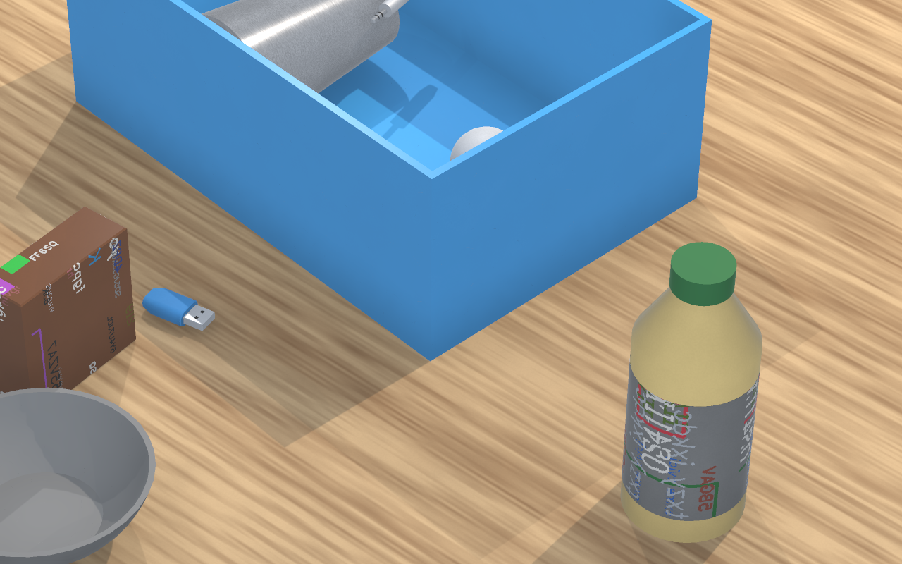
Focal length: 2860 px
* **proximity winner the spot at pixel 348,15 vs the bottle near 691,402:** bottle near 691,402
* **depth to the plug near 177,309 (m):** 1.49
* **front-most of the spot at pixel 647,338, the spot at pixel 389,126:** spot at pixel 647,338
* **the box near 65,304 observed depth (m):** 1.42
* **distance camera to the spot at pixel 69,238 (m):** 1.43
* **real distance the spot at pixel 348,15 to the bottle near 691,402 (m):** 0.39
